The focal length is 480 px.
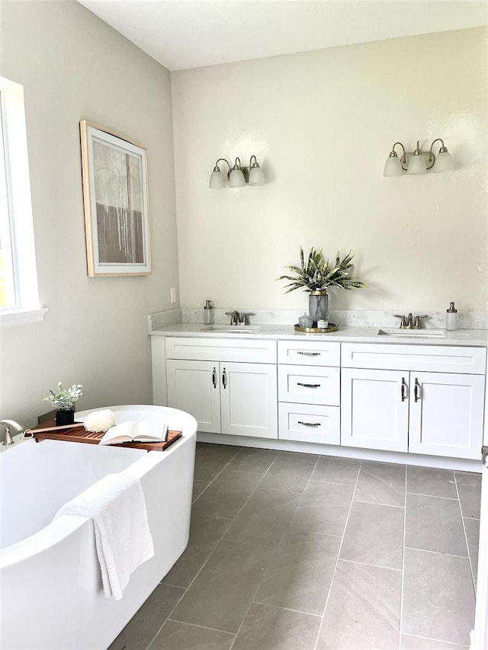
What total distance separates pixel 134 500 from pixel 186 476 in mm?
453

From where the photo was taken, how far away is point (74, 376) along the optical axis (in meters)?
2.65

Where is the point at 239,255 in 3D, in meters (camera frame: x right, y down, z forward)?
(-0.04, -0.54, 3.70)

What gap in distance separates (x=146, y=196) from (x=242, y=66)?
1.22 m

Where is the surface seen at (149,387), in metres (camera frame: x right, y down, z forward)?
(-0.69, 0.45, 3.46)

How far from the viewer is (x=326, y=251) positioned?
3473 millimetres

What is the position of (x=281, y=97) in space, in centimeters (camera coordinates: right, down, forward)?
(27, -164, 346)

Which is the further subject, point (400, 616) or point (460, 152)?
point (460, 152)

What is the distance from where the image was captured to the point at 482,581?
1337 mm

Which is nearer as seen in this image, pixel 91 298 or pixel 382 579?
pixel 382 579

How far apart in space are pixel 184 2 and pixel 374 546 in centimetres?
299

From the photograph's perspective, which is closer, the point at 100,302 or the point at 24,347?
the point at 24,347

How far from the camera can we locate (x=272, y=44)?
3.23m

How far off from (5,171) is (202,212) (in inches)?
67.5

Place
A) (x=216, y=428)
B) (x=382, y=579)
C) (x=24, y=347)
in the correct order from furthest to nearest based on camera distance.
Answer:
(x=216, y=428)
(x=24, y=347)
(x=382, y=579)

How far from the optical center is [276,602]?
183 centimetres

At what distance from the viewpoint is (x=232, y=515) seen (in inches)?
96.5

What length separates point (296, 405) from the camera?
3.15 m

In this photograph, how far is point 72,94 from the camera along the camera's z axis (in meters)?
2.59

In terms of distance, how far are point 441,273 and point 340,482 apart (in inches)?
61.0

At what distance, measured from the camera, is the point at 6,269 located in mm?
2295

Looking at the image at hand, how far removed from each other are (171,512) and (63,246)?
1478mm

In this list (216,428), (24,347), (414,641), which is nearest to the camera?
(414,641)
